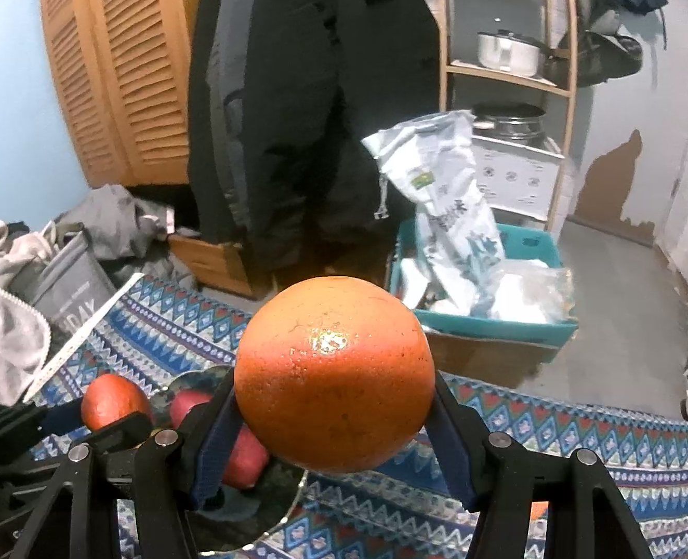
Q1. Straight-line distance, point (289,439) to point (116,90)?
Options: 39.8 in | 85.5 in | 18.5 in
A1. 39.8 in

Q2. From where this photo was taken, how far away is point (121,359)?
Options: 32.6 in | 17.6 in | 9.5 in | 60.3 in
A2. 17.6 in

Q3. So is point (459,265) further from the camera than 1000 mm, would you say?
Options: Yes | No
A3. No

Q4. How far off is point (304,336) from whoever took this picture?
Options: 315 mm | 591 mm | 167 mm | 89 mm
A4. 89 mm

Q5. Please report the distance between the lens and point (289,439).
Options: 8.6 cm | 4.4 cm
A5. 8.6 cm

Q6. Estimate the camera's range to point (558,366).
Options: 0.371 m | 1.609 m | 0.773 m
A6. 0.773 m

